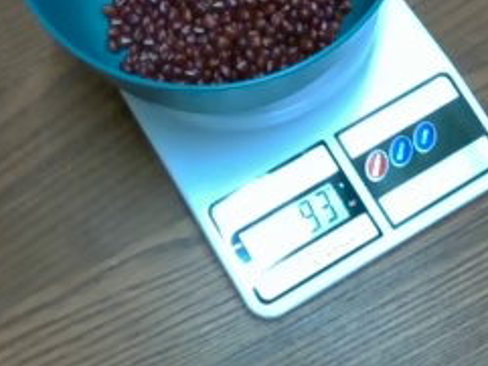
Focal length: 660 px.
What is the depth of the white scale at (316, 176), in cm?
33.8
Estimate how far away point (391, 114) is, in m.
0.331
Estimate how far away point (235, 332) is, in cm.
32.6
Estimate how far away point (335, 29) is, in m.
0.316
